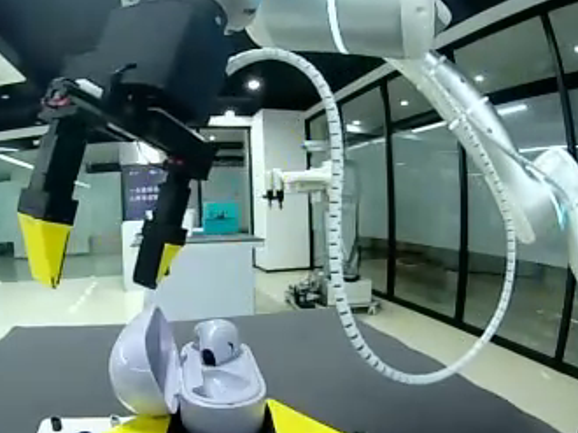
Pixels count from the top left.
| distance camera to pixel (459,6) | 2670 millimeters. |
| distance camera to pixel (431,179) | 3145 millimeters. |
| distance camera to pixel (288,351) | 520 millimeters. |
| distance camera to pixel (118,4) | 2514 millimeters. |
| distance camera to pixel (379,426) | 307 millimeters. |
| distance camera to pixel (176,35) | 179 millimeters. |
